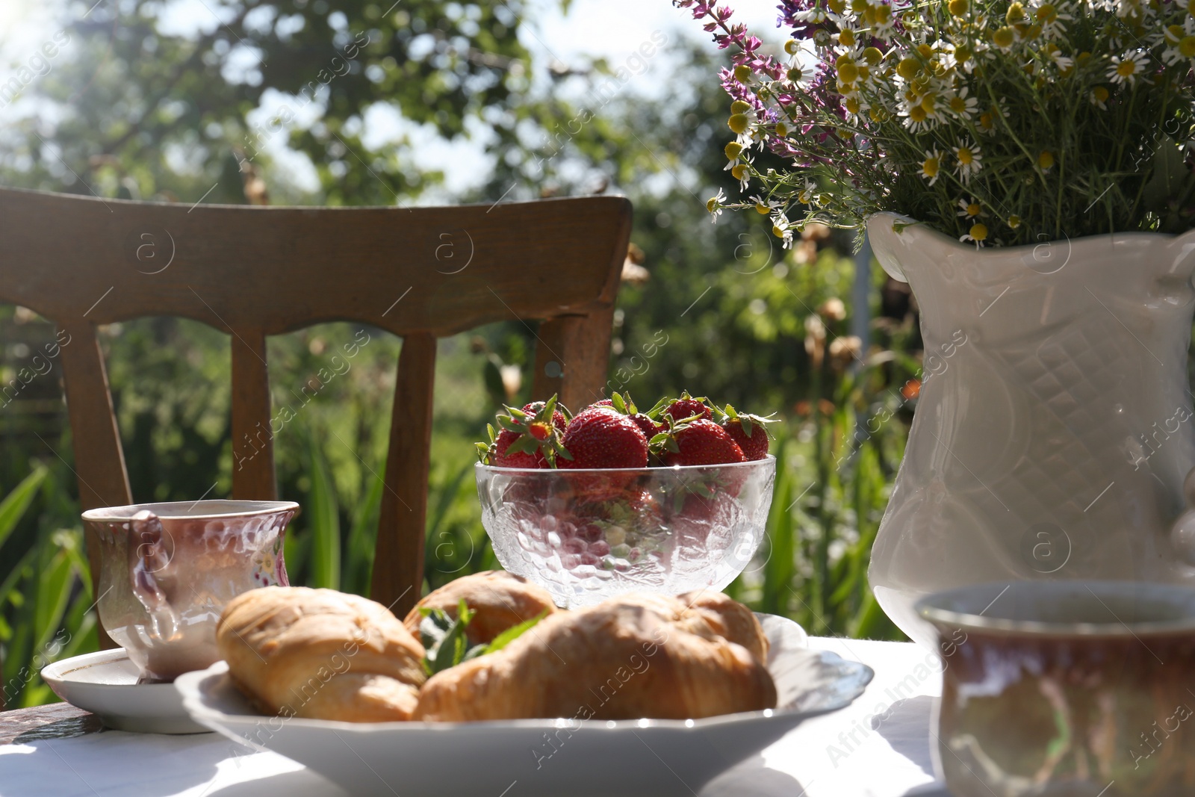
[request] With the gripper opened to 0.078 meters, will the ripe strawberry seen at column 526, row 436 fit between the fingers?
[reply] Yes.
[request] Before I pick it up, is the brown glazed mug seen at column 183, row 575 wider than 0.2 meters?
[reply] No.
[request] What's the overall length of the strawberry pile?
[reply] 0.137 meters.
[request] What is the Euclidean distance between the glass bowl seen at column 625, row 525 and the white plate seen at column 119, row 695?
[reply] 0.216 meters.
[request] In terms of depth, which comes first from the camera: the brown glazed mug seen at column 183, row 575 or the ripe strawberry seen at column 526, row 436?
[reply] The brown glazed mug.
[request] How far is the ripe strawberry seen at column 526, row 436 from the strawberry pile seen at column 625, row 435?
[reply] 0.053 meters.
